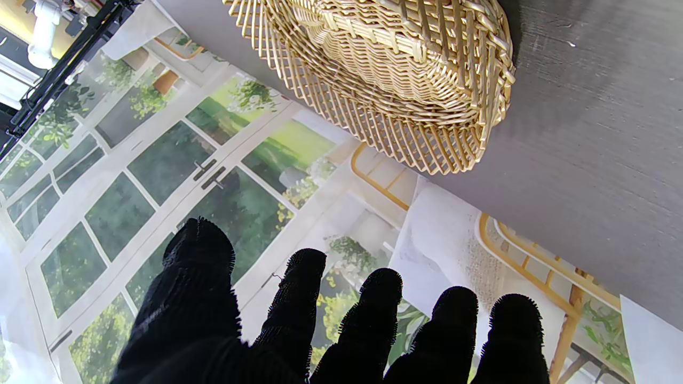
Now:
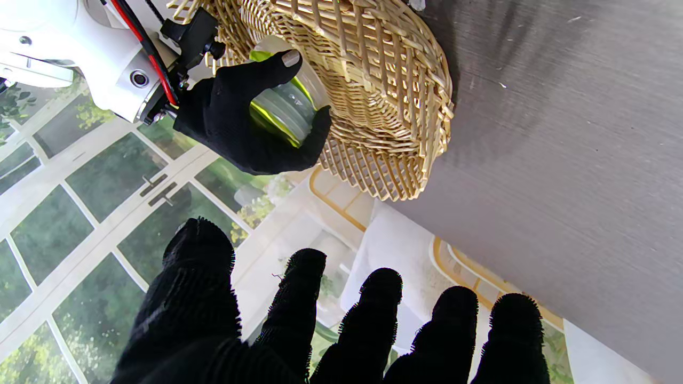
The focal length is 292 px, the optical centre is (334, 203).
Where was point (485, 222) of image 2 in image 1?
[541, 196]
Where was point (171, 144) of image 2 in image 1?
[218, 130]
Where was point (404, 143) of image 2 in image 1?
[454, 114]
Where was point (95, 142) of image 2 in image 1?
[150, 131]
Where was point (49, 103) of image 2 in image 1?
[106, 97]
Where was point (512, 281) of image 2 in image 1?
[566, 258]
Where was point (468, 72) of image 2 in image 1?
[532, 33]
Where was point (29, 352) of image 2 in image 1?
[108, 319]
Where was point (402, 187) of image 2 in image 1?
[453, 159]
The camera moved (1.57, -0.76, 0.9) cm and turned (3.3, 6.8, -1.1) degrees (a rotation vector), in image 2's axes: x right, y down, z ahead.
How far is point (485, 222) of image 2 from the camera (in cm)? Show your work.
Same point in image 1: (541, 196)
Lens distortion: small
With the camera's turn undone = (541, 196) rotated by (-3.3, -6.8, 1.1) degrees = (493, 216)
Parallax in x = 493 - 485 = 8 px, too small to triangulate
Estimated depth: about 36.2 cm
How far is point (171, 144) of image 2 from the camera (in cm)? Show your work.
Same point in image 1: (218, 130)
Lens distortion: small
With the camera's turn undone = (218, 130) rotated by (-3.3, -6.8, 1.1) degrees = (179, 141)
Parallax in x = 179 - 171 = 8 px, too small to triangulate
Estimated depth: about 75.3 cm
